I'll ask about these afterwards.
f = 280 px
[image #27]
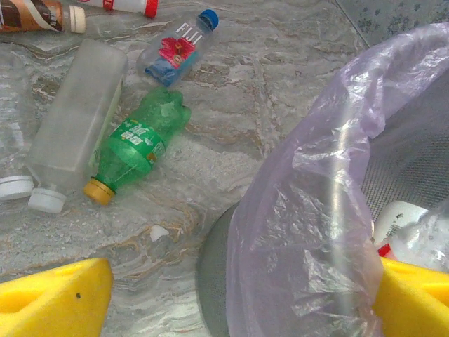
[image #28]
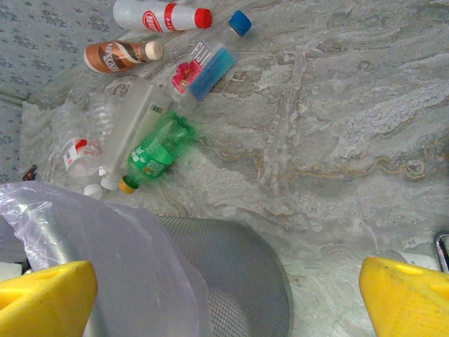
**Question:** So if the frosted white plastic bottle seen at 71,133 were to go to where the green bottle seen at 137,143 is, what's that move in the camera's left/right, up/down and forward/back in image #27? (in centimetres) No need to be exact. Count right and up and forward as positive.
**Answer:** (7, -1, 1)

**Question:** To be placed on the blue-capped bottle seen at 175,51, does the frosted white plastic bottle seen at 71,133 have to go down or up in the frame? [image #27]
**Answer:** up

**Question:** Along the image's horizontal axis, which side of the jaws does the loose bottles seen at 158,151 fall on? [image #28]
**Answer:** left

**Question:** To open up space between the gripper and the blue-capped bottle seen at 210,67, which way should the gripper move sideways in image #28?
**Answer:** right

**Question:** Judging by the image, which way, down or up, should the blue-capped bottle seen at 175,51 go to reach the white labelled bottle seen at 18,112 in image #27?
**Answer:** down

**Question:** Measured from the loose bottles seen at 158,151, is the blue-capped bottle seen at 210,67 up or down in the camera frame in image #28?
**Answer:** up

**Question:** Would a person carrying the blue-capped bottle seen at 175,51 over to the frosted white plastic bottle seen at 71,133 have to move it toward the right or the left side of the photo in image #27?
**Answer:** left

